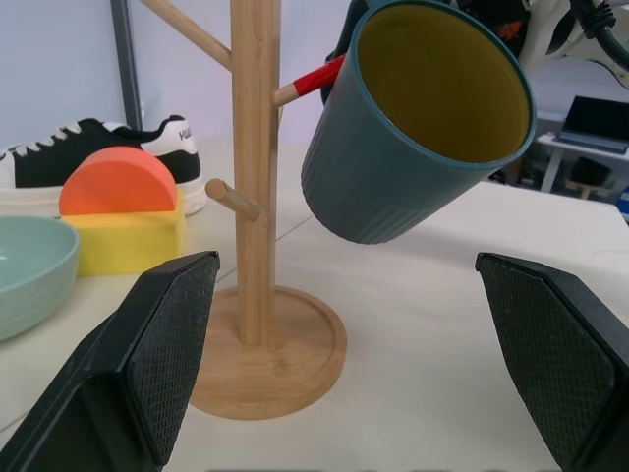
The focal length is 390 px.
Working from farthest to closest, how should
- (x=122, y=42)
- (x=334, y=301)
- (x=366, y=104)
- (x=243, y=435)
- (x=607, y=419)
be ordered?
(x=122, y=42) → (x=334, y=301) → (x=243, y=435) → (x=366, y=104) → (x=607, y=419)

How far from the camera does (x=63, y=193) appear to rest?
34.3cm

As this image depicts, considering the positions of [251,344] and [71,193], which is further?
[71,193]

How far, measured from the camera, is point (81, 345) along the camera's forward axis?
61mm

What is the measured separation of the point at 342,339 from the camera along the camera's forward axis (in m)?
0.269

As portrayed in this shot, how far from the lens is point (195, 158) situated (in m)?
0.470

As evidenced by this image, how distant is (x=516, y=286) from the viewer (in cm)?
8.4

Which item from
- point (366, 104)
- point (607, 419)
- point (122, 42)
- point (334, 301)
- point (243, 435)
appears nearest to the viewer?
point (607, 419)

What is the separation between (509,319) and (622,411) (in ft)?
0.102

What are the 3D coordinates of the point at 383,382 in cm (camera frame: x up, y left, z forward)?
(-9.1, -4.4, 24.4)

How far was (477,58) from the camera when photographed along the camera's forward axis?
0.167 meters

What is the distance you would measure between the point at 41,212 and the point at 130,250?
0.564ft

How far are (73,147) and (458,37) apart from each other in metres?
0.418

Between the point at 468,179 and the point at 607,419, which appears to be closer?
the point at 607,419

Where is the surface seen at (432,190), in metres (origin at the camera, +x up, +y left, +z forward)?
(0.019, -0.047, 0.153)

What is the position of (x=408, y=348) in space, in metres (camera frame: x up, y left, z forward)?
(-0.078, -0.066, 0.273)

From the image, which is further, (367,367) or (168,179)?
(168,179)

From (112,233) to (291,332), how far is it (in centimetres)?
18.3

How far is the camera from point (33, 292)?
0.826 feet

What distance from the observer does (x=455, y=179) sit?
0.145m

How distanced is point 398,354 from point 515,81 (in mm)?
183

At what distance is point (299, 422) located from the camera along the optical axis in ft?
0.703

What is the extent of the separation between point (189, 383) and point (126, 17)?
3.248 ft
